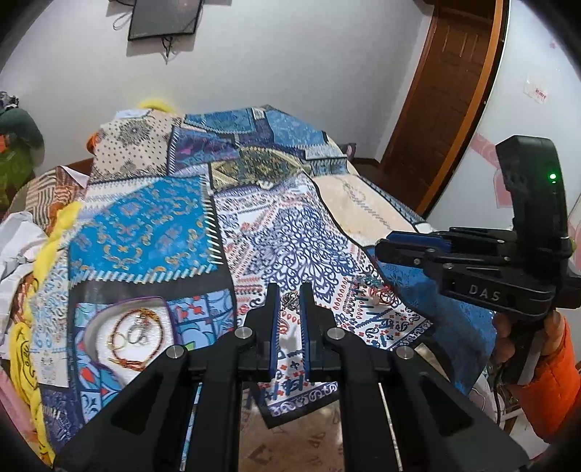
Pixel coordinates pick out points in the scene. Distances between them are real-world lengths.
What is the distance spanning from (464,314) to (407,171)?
78.15 inches

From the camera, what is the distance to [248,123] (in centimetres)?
72.6

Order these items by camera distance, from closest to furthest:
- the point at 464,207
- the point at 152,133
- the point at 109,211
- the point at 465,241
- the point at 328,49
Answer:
1. the point at 465,241
2. the point at 109,211
3. the point at 152,133
4. the point at 464,207
5. the point at 328,49

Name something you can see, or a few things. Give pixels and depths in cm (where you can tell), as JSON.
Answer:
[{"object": "small dark ornament", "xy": [289, 301], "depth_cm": 19.7}, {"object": "wooden door", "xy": [442, 90], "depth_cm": 128.4}, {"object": "yellow cloth", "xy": [46, 257]}, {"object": "tiled floor", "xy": [290, 436]}, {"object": "red bracelet", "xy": [127, 341]}]

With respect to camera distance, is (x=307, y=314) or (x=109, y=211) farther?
(x=109, y=211)

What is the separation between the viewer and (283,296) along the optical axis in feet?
0.653

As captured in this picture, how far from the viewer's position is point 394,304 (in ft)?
0.691

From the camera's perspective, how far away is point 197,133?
572 mm

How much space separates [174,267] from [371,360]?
0.797ft

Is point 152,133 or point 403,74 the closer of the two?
point 152,133

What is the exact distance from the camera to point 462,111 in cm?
117.2

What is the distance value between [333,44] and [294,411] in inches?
73.38

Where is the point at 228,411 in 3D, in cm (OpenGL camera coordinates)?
(-1.7, -4.8, -4.4)

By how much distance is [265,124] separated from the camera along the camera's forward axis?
727mm

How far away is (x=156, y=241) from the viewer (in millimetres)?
252

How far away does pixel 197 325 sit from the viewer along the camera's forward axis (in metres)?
0.195

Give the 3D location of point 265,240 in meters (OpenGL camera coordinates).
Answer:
(-0.031, -0.008, -0.265)

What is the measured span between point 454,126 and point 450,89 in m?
0.355
